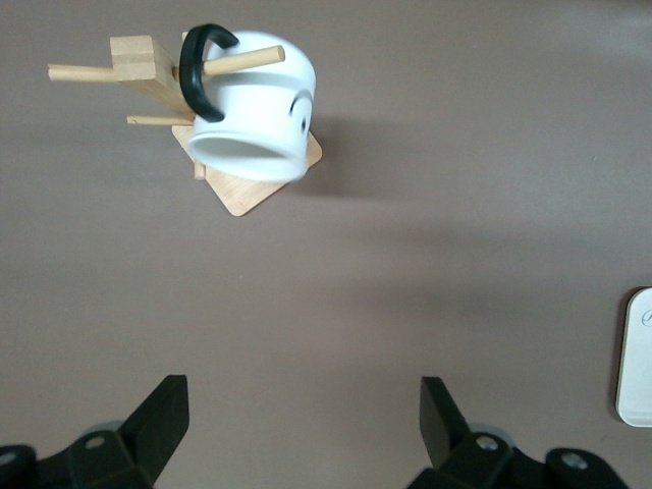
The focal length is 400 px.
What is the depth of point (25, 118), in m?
0.570
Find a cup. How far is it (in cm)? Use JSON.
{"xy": [255, 111], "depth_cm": 27.8}
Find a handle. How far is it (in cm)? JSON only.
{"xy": [214, 33], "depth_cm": 25.7}
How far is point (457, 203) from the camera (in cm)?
58.1
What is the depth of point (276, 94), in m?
0.281
